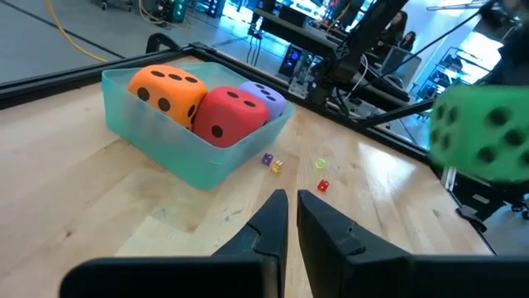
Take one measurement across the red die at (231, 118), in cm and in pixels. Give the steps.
True size: about 7.6 cm
Edges: (201, 104), (254, 130)
Size in the image = sqrt((254 - 201)^2 + (130 - 104)^2) = 59 px
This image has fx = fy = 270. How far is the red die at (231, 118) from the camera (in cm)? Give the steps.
Depth = focal length * true size / size in the image = 270 * 7.6 / 59 = 34.8 cm
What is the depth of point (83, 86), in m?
0.396
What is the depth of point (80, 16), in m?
3.177
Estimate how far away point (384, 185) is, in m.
0.518
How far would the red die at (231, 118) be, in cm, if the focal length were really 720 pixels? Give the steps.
Depth = focal length * true size / size in the image = 720 * 7.6 / 59 = 92.7 cm
